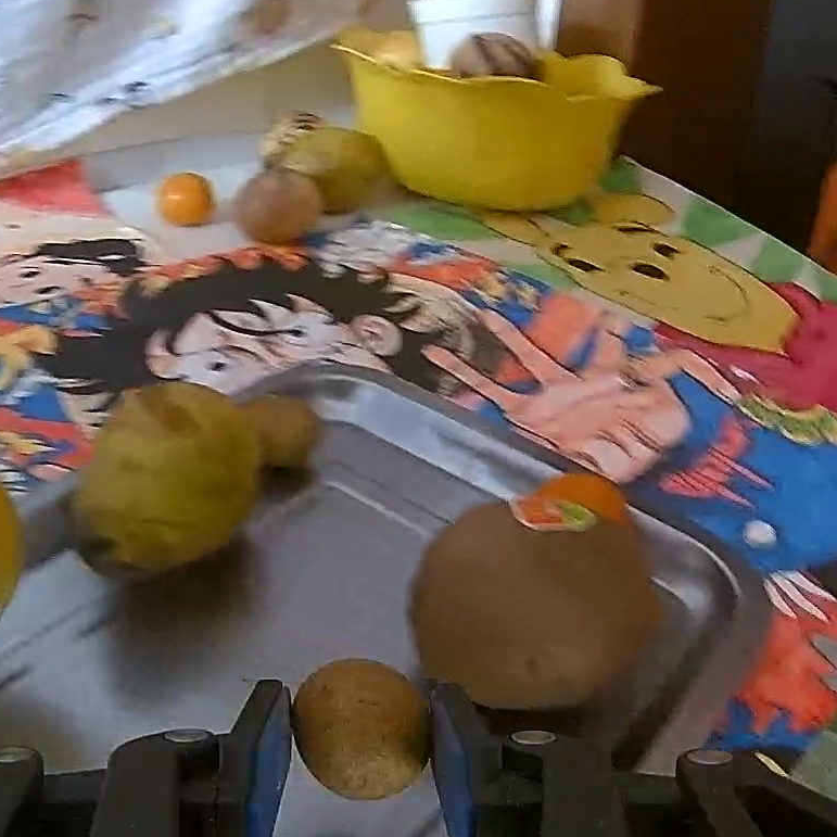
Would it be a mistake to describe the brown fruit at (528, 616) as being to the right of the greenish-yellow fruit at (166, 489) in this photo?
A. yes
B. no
B.

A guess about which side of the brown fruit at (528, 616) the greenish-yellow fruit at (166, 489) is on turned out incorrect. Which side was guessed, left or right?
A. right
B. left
A.

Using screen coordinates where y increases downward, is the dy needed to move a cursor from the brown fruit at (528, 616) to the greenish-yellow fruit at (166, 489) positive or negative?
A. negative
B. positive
A.

